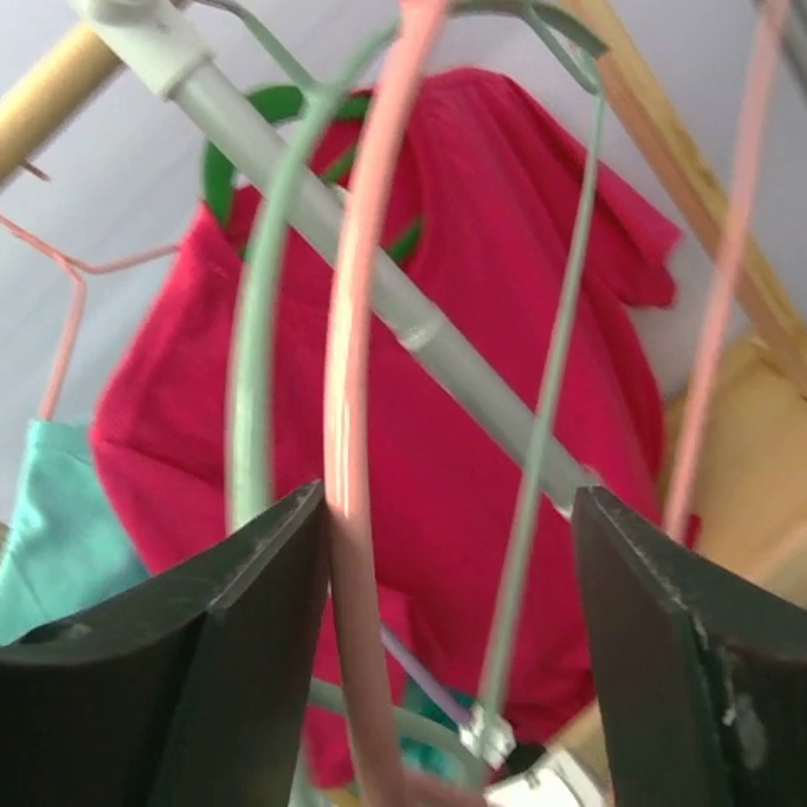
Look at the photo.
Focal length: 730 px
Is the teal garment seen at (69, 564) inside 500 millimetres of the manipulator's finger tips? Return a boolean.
true

